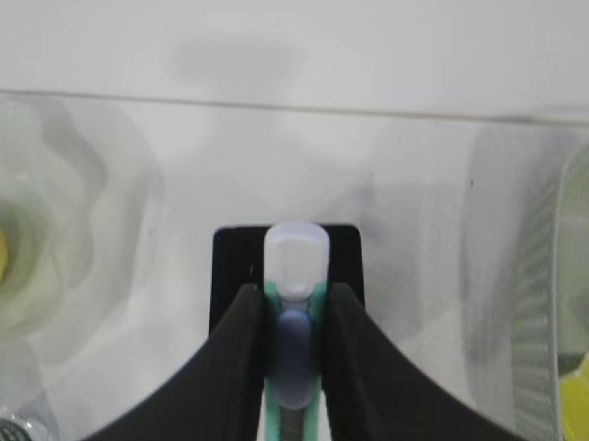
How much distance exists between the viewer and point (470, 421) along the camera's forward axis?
0.06 meters

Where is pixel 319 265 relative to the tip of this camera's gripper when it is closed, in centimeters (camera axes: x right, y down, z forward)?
(0.7, -1.1, -1.6)

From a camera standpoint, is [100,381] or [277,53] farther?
[277,53]

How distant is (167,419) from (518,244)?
29.9cm

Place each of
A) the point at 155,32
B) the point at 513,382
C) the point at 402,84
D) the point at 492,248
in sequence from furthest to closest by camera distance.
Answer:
the point at 155,32
the point at 402,84
the point at 492,248
the point at 513,382

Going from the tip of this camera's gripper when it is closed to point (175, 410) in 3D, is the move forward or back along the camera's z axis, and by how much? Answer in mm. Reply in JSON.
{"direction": "back", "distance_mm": 55}

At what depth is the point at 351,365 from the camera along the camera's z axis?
0.263 feet

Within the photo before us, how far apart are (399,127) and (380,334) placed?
274 mm

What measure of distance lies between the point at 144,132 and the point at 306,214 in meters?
0.15

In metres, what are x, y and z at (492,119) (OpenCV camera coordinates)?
(0.147, -0.063, 0.340)

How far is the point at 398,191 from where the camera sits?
0.33 m

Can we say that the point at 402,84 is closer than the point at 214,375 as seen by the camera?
No

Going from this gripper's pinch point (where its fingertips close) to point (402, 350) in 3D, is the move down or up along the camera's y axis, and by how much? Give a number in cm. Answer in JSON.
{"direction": "down", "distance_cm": 7.1}

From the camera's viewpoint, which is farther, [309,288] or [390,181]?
[390,181]

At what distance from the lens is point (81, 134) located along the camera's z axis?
37.2cm

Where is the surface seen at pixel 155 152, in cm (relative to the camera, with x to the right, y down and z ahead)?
(-11.2, -4.1, 36.1)

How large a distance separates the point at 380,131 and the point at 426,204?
0.216 feet

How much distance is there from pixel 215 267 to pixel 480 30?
0.29 m

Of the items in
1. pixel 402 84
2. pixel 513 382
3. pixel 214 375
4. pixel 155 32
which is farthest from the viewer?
pixel 155 32

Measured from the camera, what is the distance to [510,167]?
32.8 centimetres

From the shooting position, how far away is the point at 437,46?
36.1cm

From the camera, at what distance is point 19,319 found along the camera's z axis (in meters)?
0.33

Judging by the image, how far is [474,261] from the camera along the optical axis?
310 millimetres

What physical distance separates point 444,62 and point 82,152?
0.30 meters

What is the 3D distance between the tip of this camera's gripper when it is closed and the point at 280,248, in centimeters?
2.4

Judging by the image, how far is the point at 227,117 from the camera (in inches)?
14.29

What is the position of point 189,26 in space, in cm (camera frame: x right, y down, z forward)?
(-9.2, -15.3, 39.1)
